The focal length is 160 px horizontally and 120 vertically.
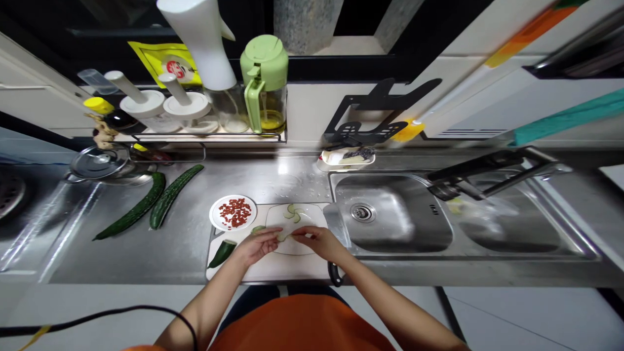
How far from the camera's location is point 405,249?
693 millimetres

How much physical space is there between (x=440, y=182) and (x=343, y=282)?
53.9 cm

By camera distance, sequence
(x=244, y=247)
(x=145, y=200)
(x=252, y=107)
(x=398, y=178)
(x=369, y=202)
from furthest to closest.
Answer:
(x=369, y=202), (x=398, y=178), (x=145, y=200), (x=244, y=247), (x=252, y=107)

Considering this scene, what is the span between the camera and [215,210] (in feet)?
1.47

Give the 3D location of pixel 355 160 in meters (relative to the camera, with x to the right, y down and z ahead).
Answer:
(0.138, -0.066, 0.582)

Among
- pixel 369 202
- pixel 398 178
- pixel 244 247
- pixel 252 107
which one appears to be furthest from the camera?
pixel 369 202

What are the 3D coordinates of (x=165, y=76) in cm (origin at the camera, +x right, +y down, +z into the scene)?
(-20.8, -19.0, 17.6)

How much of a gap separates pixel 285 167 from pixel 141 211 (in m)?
0.52

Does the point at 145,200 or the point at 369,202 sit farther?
the point at 369,202

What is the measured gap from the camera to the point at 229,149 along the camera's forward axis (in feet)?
1.80

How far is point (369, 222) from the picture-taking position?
0.78 metres

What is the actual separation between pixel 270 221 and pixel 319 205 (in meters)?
0.17

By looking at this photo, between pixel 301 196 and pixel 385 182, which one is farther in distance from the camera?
pixel 385 182

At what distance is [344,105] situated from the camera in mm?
406

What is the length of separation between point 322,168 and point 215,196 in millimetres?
413

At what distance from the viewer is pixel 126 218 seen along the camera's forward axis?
36.7 cm

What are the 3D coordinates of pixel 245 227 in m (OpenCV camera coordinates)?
(-0.201, 0.211, 0.447)

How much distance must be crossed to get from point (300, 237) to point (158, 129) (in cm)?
44.1

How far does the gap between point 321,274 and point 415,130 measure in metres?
0.57

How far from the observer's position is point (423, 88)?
348 mm

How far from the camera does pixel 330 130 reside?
1.605ft

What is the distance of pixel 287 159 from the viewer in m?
0.61
